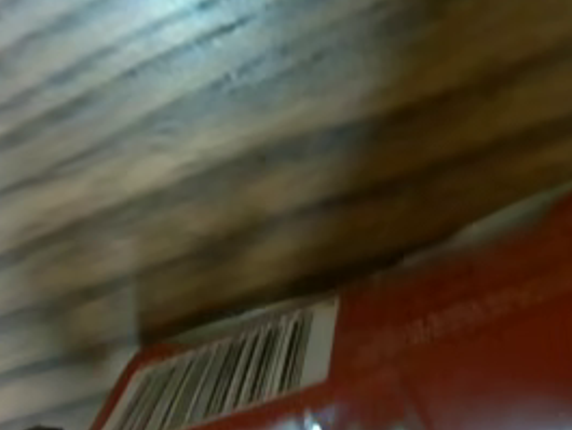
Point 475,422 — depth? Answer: Somewhere near 73 millimetres.
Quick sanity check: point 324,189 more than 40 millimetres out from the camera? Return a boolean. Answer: True
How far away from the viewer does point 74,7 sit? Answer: I'd estimate 86 millimetres.
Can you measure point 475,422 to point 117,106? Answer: I'd say 57 millimetres.
